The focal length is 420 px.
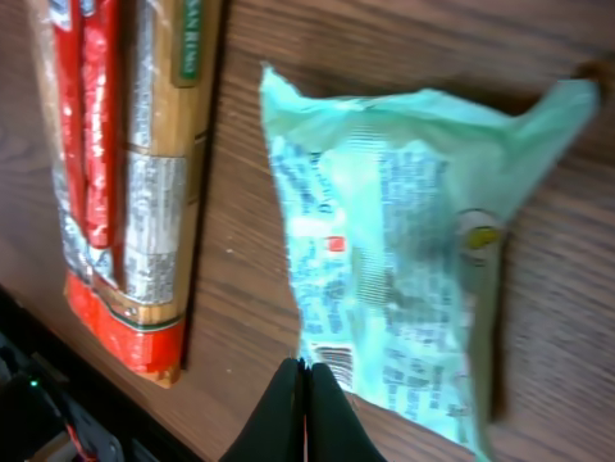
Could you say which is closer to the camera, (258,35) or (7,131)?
(258,35)

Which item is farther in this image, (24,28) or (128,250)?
(24,28)

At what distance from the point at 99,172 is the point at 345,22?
3.86 inches

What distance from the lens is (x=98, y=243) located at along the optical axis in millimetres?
170

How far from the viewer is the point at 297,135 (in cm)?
10.9

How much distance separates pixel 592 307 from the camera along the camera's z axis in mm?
113

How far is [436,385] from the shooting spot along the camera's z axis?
12.5cm

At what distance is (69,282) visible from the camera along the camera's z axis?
23.9cm

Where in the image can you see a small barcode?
(335, 362)

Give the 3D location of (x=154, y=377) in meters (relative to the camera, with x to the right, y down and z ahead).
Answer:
(-0.088, 0.084, 0.238)

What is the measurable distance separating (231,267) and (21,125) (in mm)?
175

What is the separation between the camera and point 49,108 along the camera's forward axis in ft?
0.56

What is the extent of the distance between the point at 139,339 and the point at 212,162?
104 mm

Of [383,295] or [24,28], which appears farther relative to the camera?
[24,28]

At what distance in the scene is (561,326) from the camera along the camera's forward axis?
119 millimetres

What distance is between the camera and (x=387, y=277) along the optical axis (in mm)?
114

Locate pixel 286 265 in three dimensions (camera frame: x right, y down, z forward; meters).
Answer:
(-0.009, 0.014, 0.173)

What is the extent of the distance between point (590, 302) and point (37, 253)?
14.13 inches
